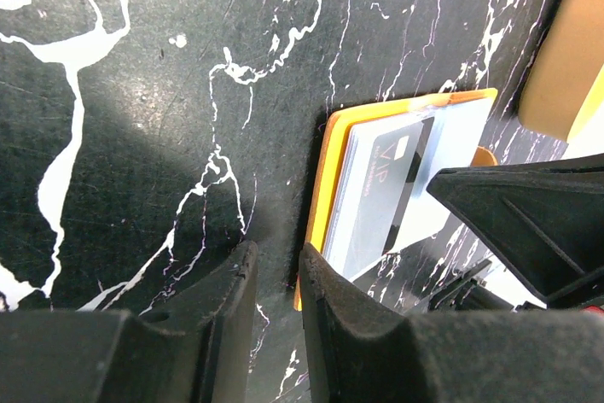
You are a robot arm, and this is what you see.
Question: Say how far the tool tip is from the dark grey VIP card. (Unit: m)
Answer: Approximately 0.072 m.

